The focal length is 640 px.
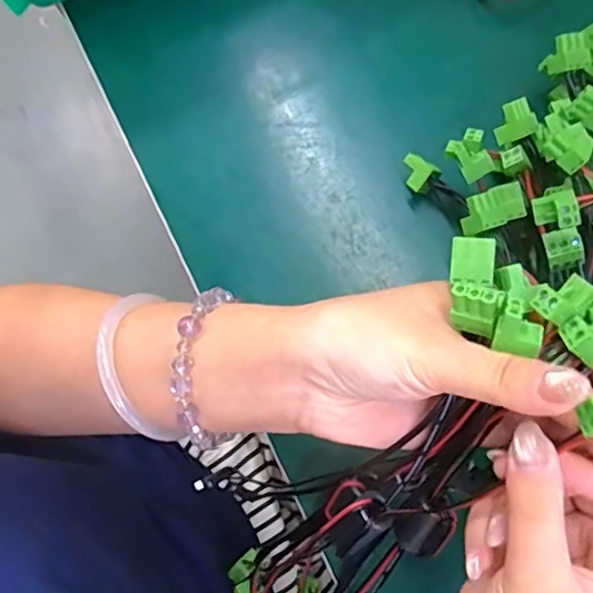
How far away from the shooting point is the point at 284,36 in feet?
1.297

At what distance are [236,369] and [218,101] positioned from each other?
20.8 cm

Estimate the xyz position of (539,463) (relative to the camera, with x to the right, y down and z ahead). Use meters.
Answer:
(0.081, 0.055, 0.203)

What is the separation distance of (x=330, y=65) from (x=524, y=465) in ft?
0.904

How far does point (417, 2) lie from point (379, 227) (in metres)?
0.152

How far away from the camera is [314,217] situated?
370 millimetres

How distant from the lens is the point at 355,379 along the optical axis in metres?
0.218

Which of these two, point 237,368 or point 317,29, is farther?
point 317,29

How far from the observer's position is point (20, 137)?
139.6 cm

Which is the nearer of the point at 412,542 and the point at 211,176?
the point at 412,542

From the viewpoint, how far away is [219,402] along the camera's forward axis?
251 mm

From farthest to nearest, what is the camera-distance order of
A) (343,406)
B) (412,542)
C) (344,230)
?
(344,230) > (412,542) > (343,406)

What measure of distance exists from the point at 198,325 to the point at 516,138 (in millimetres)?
173

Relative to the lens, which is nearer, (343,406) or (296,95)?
(343,406)

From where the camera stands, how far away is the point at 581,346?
7.80 inches

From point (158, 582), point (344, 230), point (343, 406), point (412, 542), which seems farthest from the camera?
point (344, 230)

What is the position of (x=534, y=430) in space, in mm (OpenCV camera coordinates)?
(81, 45, 208)

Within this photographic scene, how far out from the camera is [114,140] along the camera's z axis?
1346 millimetres

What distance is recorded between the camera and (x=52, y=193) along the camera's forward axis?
136.5cm

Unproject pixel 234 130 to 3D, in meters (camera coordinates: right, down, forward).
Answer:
(-0.035, -0.098, 0.387)

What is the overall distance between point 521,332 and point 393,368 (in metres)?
0.044

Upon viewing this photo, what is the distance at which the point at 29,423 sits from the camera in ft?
1.031

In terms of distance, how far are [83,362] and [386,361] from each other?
14.1 cm
